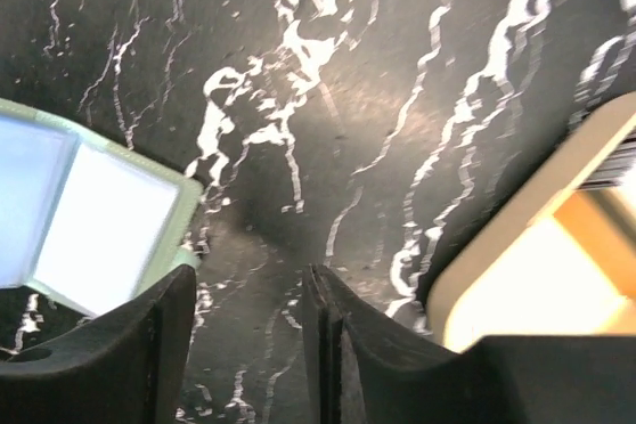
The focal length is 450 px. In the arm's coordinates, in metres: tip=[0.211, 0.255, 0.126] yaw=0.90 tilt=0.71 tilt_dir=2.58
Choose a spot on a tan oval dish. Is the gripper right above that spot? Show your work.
Tan oval dish: at (477, 275)
Going straight down, the gripper lands at: (270, 216)
Gap right in the picture ≈ 0.107 m
Gap up in the picture ≈ -0.022 m
Picture right, in the arm's axes = (cos(yaw), sin(yaw)) = (cos(0.90), sin(0.90)) = (0.622, 0.783)
Picture up, in the arm's axes = (-sin(yaw), cos(yaw)) = (-0.783, 0.622)
Move = gap right × picture right + gap up × picture up = 0.107 × (0.622, 0.783) + (-0.022) × (-0.783, 0.622) = (0.084, 0.070) m
New position = tip + move = (0.211, 0.255) + (0.084, 0.070) = (0.295, 0.325) m
Distance to move = √(0.084² + 0.070²) = 0.109 m
Lined up (within 0.02 m)? 0.109 ≥ 0.02, so no
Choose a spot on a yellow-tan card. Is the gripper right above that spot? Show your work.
Yellow-tan card: at (596, 235)
Going straight down, the gripper lands at: (270, 216)
Gap right in the picture ≈ 0.175 m
Gap up in the picture ≈ -0.004 m
Picture right, in the arm's axes = (cos(yaw), sin(yaw)) = (cos(0.90), sin(0.90)) = (0.622, 0.783)
Picture up, in the arm's axes = (-sin(yaw), cos(yaw)) = (-0.783, 0.622)
Move = gap right × picture right + gap up × picture up = 0.175 × (0.622, 0.783) + (-0.004) × (-0.783, 0.622) = (0.112, 0.135) m
New position = tip + move = (0.211, 0.255) + (0.112, 0.135) = (0.323, 0.390) m
Distance to move = √(0.112² + 0.135²) = 0.175 m
Lined up (within 0.02 m)? 0.175 ≥ 0.02, so no
